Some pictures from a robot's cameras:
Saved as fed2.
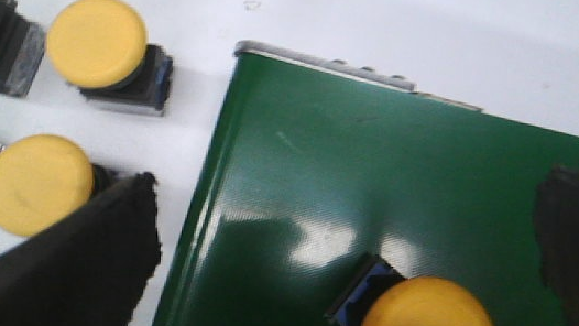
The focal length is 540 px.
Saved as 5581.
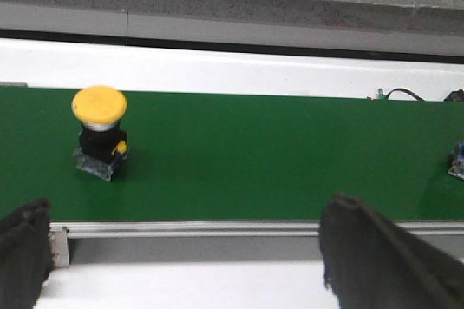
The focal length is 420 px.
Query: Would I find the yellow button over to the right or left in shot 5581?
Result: left
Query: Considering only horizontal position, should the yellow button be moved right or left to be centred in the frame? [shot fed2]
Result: right
